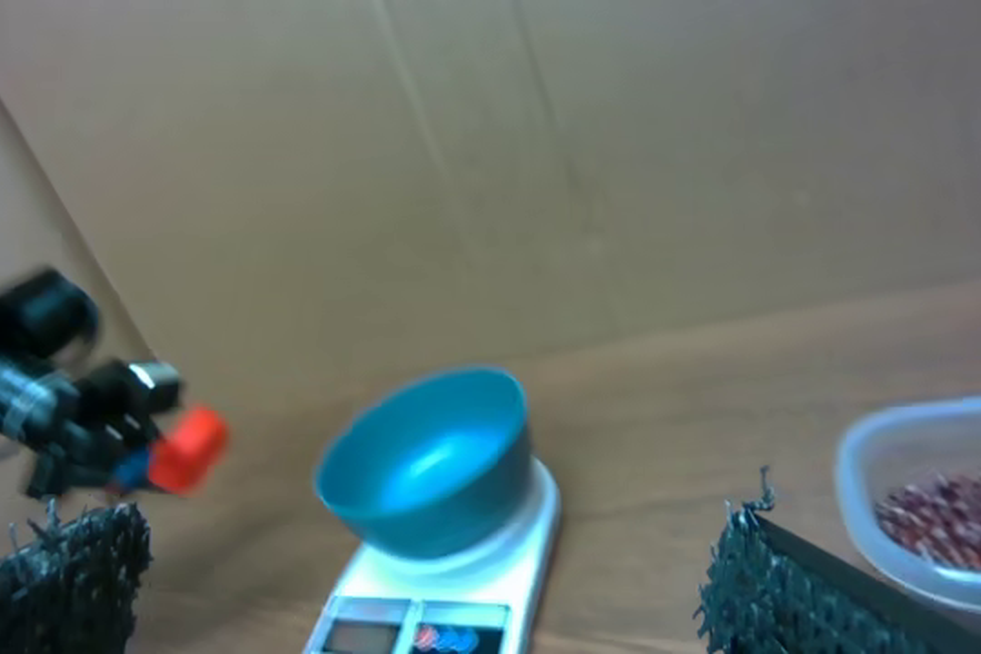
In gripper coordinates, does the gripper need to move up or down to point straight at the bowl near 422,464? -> Down.
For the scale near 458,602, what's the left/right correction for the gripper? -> Right 1.4 cm.
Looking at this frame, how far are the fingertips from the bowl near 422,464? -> 42.2 cm.
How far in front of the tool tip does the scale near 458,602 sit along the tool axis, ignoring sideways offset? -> 20.4 cm.
